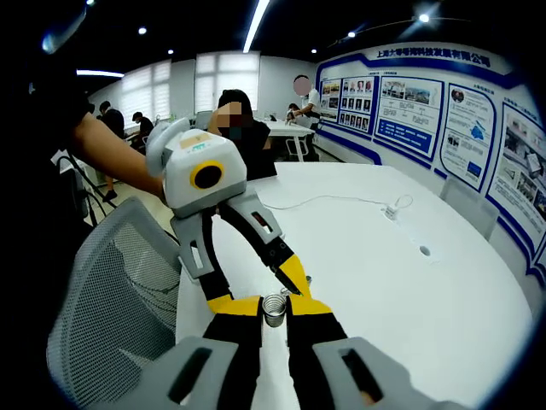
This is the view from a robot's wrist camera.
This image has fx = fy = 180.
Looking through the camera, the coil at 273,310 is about 10.9 cm away.
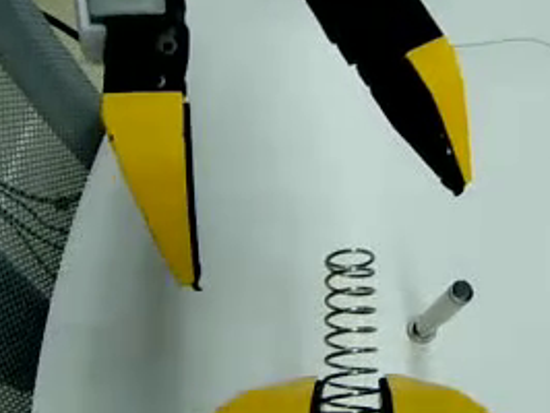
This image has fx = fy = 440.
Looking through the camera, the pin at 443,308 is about 19.2 cm away.
